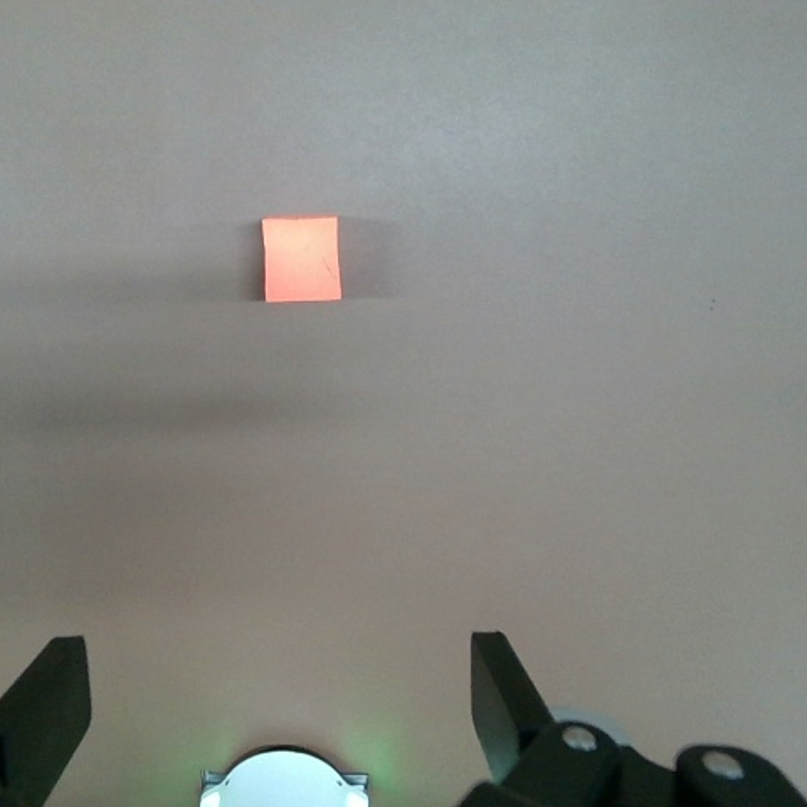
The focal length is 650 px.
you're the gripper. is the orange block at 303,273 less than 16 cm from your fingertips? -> No.
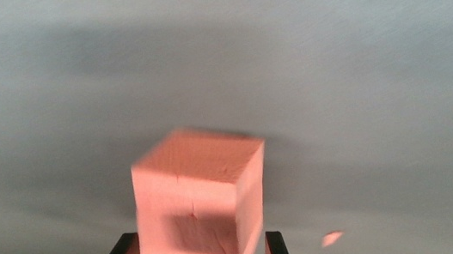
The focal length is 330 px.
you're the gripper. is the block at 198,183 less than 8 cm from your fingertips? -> Yes.
